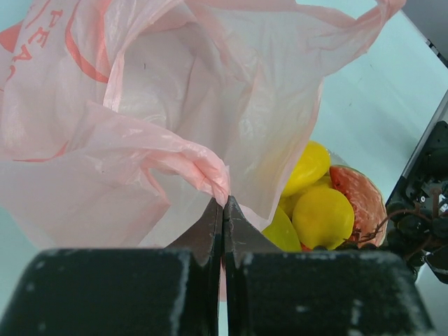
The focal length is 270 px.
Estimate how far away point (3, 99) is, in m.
0.173
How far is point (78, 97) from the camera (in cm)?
16.7
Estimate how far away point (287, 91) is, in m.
0.297
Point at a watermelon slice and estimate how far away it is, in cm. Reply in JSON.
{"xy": [361, 192], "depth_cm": 37.1}
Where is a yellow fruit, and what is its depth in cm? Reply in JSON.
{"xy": [324, 215], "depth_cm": 31.3}
